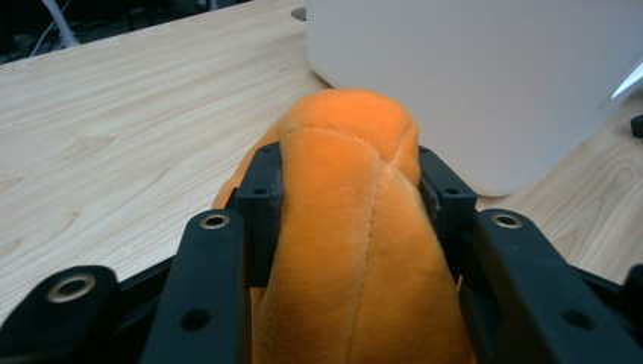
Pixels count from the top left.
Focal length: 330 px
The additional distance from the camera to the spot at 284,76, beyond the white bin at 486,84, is 6.4 inches.
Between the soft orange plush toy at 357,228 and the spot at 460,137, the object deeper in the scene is the spot at 460,137.
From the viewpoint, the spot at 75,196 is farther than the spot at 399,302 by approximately 6.2 inches.
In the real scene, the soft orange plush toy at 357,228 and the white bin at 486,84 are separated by 6.0 inches, point to point.
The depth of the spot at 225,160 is 10.4 inches.
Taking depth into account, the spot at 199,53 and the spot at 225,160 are 7.0 inches apart.
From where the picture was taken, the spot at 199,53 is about 14.6 inches away.
